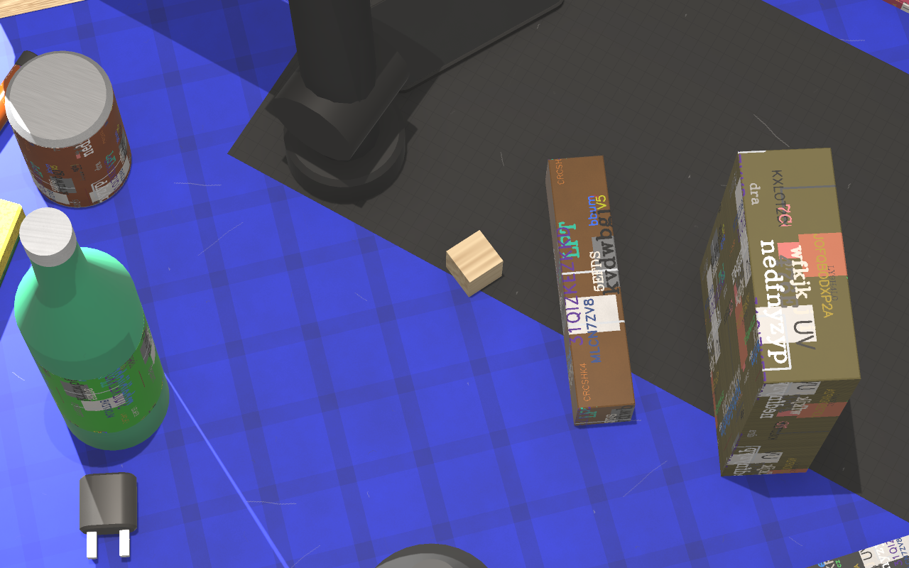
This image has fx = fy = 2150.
| distance between the box at column 777, row 312 and the block at column 474, row 263 | 0.27 m |
| the spot at column 158, row 370 depth (from camera) | 1.44 m |
| the block at column 474, row 263 depth (from camera) | 1.51 m |
| the plug at column 108, row 508 distance from viewpoint | 1.45 m |
| measured distance the plug at column 108, row 508 to the spot at column 769, row 365 | 0.46 m |
| direct distance the spot at column 274, row 237–the spot at column 870, row 87 | 0.46 m |
| the box at column 777, row 312 depth value | 1.32 m |
